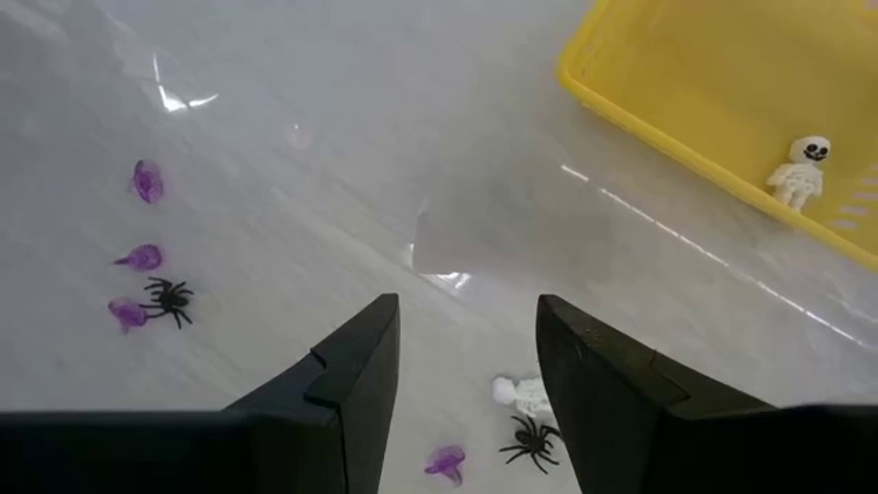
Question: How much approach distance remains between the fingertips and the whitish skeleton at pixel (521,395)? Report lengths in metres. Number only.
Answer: 0.095

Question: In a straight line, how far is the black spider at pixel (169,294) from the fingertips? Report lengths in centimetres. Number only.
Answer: 22.6

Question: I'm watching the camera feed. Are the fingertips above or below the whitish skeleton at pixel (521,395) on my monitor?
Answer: above

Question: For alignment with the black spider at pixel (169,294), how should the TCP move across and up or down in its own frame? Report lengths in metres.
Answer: 0.168 to the left, then 0.062 down

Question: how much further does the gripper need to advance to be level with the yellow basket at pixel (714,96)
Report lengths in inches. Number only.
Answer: 4.8

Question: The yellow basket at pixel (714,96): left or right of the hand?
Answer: right

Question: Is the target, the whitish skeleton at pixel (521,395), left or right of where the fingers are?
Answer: right

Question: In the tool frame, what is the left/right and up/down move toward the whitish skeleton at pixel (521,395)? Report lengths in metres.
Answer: 0.033 to the right, then 0.099 down

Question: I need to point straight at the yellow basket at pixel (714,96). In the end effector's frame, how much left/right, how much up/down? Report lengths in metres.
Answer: 0.118 to the right, then 0.048 up

